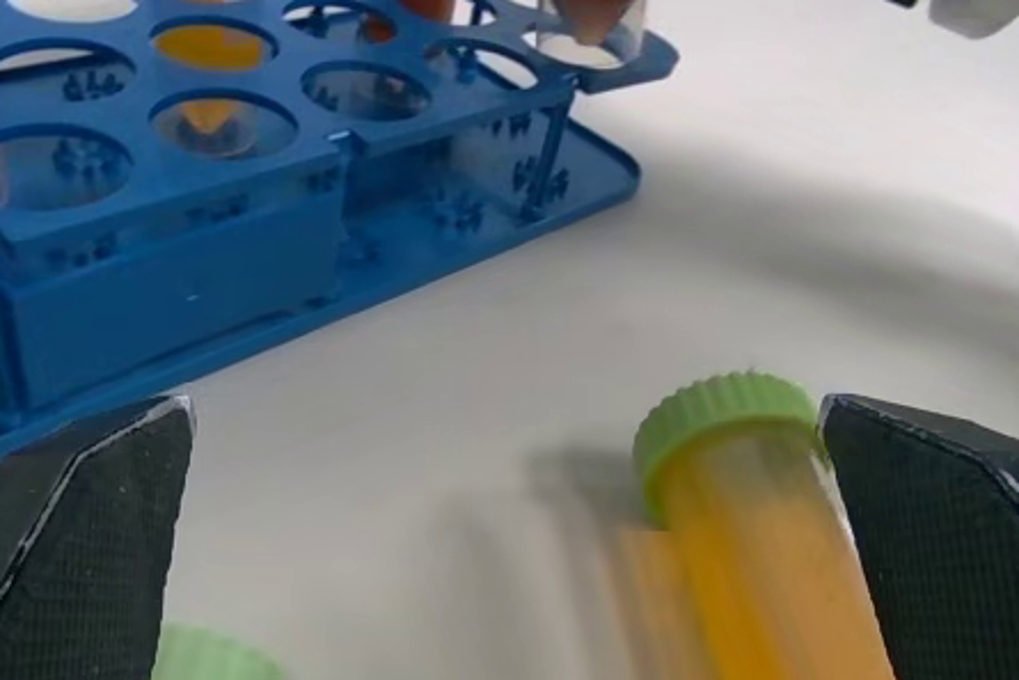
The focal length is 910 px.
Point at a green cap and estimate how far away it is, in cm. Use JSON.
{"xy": [738, 397], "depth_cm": 15.7}
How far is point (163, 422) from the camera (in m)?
0.093
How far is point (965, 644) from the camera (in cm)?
7.5
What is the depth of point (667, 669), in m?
0.151
